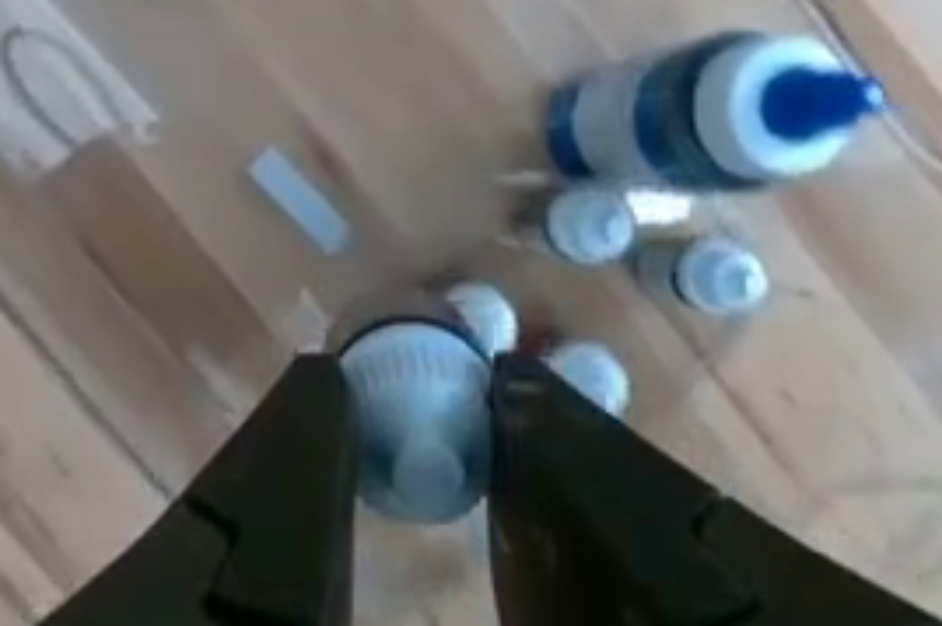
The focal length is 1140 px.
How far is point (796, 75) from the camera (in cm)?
21.9
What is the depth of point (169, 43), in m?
0.303
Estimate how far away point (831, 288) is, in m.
0.332
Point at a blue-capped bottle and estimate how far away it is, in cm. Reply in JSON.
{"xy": [730, 113], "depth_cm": 22.4}
